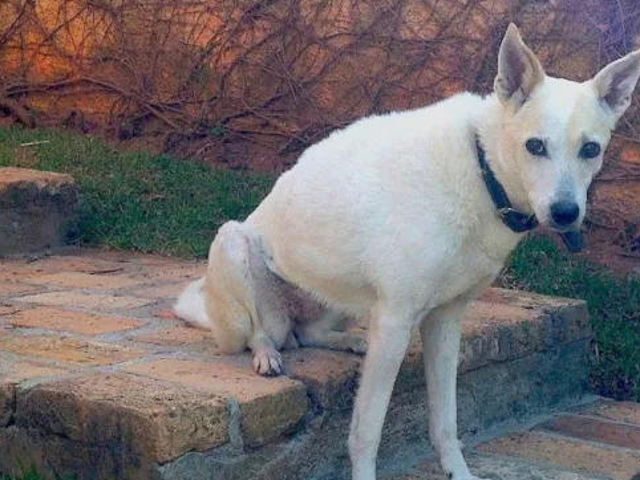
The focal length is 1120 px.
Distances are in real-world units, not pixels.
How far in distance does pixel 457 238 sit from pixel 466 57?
2.98 metres

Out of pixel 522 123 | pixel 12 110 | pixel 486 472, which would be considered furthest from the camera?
pixel 12 110

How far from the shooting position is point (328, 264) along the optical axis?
3.15 m

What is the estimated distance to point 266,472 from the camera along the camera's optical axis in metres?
3.00

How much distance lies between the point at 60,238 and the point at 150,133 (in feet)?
5.77

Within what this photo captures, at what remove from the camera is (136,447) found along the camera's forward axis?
273cm

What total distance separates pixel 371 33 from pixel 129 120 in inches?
72.6

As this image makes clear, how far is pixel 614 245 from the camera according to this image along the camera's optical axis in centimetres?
525

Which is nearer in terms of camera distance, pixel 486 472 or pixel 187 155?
pixel 486 472

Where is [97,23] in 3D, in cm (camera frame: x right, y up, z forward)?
(-142, 139, 721)

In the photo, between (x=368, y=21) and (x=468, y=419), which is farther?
(x=368, y=21)

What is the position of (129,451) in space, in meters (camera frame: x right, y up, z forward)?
(-0.46, -0.51, 2.75)

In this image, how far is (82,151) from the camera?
649cm

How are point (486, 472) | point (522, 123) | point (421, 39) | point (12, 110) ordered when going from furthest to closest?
point (12, 110) → point (421, 39) → point (486, 472) → point (522, 123)

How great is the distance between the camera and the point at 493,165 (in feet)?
9.58

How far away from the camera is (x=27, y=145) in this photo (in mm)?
6594

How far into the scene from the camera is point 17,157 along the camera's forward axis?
6.23 m

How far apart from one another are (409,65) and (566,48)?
89 centimetres

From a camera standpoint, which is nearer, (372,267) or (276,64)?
(372,267)

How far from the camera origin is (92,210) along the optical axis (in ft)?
18.3

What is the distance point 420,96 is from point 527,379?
227cm

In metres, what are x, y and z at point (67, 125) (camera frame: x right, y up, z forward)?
(-1.65, 0.75, 7.38)

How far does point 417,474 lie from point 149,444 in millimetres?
1010
